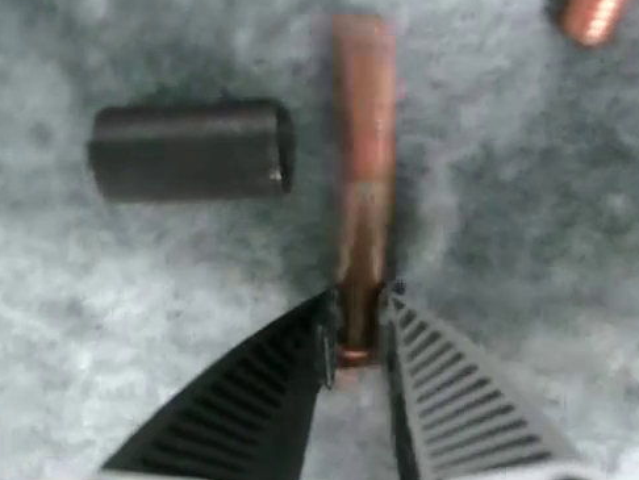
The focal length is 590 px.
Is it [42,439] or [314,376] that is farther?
[42,439]

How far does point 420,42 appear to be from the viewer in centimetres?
10.6

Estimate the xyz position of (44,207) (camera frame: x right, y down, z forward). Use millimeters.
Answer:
(-58, -7, 130)

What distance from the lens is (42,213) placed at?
131 millimetres

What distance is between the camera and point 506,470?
0.077 metres

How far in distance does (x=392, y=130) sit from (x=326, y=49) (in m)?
0.019

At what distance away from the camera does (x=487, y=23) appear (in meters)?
0.103

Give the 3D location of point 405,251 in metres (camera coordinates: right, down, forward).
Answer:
(0.018, 0.003, 0.124)

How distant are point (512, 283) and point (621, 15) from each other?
5.5cm

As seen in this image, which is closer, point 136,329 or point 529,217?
point 529,217

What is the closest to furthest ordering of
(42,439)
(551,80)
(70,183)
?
(551,80) < (70,183) < (42,439)

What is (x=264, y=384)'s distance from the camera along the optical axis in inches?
4.10

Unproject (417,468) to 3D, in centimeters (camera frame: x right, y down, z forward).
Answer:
(1.4, 3.2, 8.3)

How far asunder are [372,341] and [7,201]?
0.083 m

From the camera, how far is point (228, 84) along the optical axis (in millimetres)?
114

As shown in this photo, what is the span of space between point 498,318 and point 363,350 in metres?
0.030

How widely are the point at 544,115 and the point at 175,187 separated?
2.76 inches

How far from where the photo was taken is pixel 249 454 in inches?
3.52

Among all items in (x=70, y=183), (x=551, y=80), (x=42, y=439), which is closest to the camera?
(x=551, y=80)

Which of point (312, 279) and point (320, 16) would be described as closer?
point (320, 16)

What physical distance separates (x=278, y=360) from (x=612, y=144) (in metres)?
0.074

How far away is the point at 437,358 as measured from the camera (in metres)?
0.104

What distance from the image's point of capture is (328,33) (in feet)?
0.351
